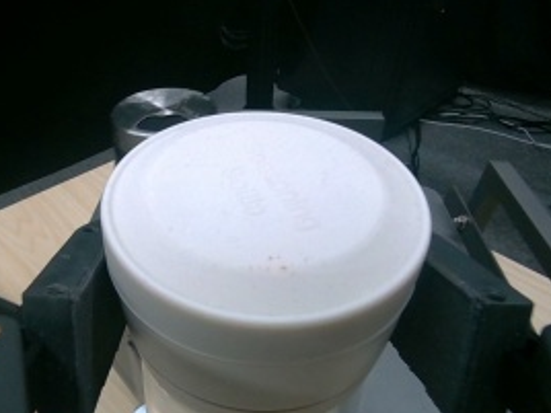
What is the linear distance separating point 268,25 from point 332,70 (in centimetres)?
49.7

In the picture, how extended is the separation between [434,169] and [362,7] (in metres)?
0.69

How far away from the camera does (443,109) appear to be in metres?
2.20

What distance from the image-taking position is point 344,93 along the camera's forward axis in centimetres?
166.6

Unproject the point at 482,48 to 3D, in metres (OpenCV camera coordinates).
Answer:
(0.910, -0.707, 2.167)

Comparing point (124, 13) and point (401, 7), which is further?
point (401, 7)

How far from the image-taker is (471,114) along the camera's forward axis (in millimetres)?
2173

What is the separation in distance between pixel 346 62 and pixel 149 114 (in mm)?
1510

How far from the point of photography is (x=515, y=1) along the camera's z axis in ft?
6.69

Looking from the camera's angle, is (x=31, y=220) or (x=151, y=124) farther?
(x=31, y=220)

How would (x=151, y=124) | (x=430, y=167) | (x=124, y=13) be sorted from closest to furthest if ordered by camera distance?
(x=151, y=124) → (x=124, y=13) → (x=430, y=167)

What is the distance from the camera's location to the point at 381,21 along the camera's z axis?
146.5 centimetres

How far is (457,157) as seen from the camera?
1.90m

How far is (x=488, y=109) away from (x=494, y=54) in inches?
9.60

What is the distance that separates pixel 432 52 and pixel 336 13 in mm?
398

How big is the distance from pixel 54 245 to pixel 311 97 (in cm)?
144.6

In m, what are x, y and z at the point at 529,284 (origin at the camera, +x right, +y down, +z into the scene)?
(0.210, 0.066, 0.406)

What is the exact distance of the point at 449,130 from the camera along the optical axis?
2077 mm

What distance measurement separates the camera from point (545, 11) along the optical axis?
2022mm

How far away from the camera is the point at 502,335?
7.0 centimetres

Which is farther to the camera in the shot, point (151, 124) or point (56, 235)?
point (56, 235)

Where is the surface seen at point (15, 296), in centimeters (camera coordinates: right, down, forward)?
(-22.2, 7.7, 35.2)

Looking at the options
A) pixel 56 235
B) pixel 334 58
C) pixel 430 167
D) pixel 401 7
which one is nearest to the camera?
pixel 56 235
